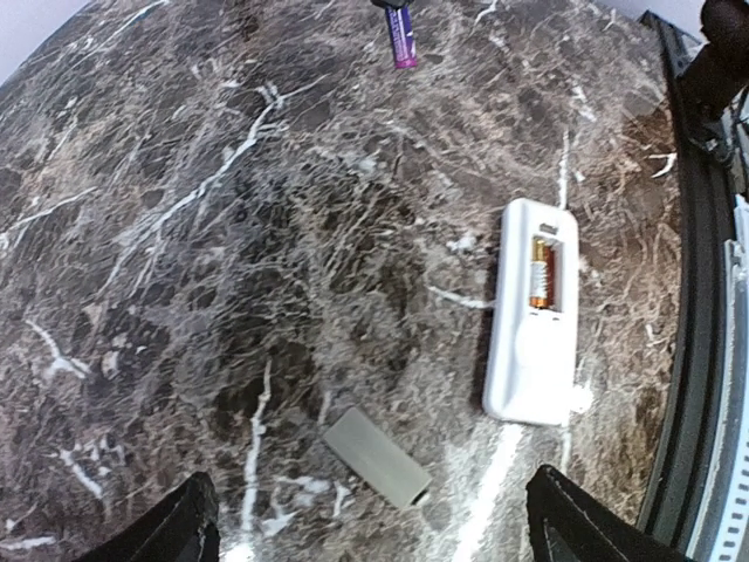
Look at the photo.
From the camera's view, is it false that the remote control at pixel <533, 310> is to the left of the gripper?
Yes
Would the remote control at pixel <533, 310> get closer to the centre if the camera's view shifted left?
No
